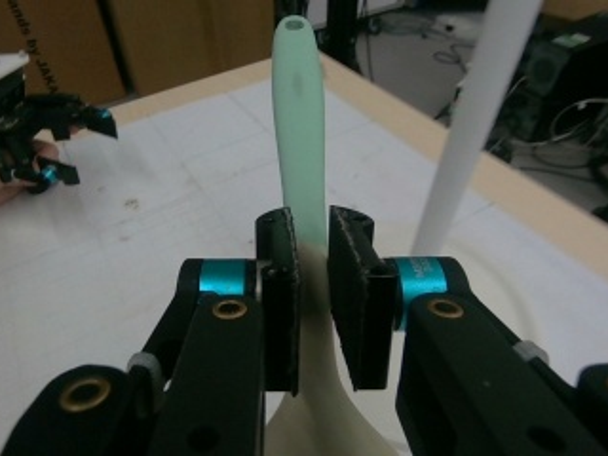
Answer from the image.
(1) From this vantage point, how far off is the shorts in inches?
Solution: No shorts in view, so I can't say.
(2) I'm trying to figure out if point (430, 27) or the utensil is closer to the camera. Which?
Solution: The utensil is in front.
(3) More than 30 inches between the camera and point (88, 316)? Reply YES or NO.
Solution: NO
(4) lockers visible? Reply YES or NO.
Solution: NO
